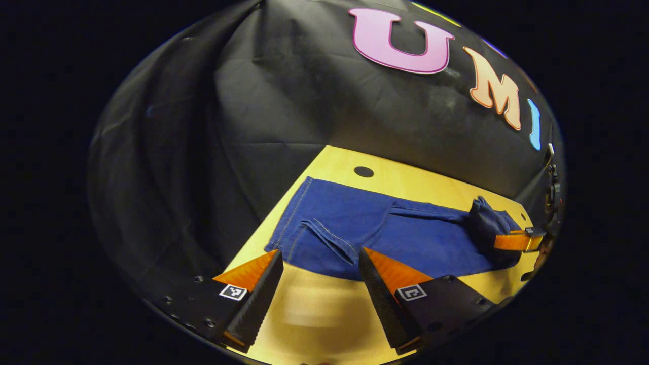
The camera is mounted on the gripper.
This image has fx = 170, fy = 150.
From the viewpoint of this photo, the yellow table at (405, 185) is 38 cm away.
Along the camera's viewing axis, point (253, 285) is 8 cm out.
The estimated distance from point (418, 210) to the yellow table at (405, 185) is 12 cm.
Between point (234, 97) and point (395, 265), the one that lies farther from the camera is point (234, 97).
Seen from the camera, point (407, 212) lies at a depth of 27 cm.
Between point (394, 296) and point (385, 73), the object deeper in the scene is point (385, 73).
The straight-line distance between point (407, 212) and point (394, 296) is 24 cm.
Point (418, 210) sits 28 cm from the camera.
